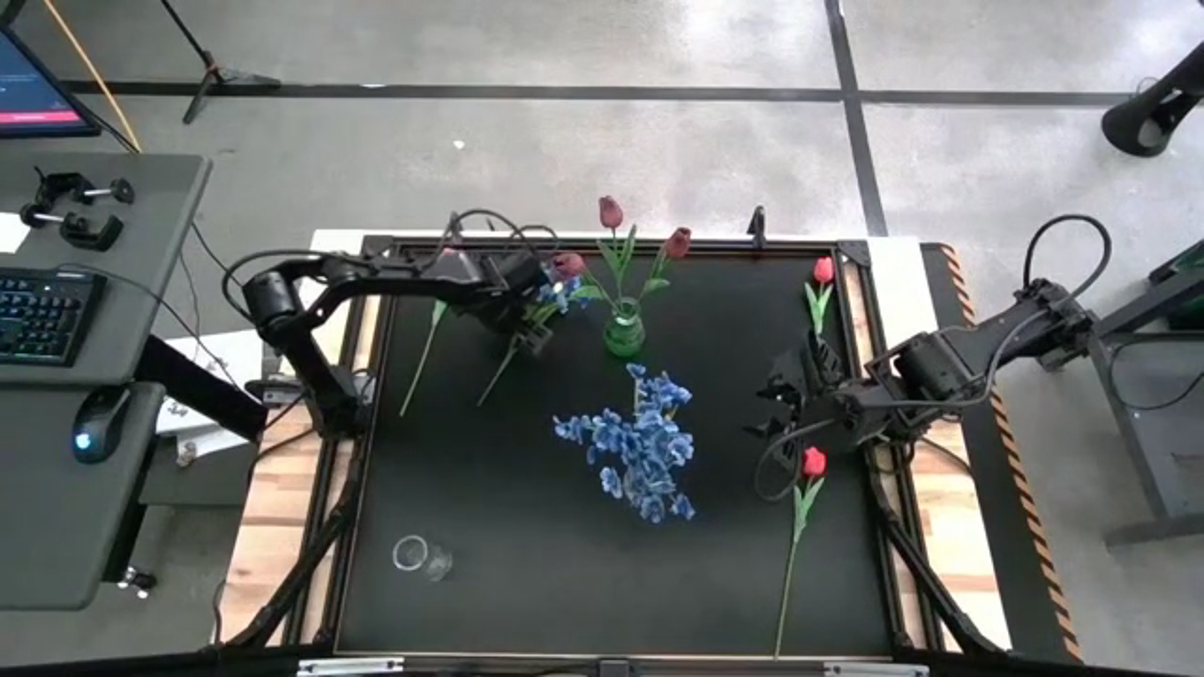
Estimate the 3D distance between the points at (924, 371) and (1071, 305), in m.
0.204
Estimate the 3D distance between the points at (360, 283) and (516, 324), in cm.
32.9
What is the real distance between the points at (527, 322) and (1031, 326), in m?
0.698
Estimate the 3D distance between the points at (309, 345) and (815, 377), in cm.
63.2
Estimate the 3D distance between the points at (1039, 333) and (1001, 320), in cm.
4.0
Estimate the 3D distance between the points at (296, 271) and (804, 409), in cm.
62.9
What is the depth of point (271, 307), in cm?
68.8
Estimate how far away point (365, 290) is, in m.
0.747
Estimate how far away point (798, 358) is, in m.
0.687
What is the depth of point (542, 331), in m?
0.992
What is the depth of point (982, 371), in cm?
58.7
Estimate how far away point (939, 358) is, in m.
0.587
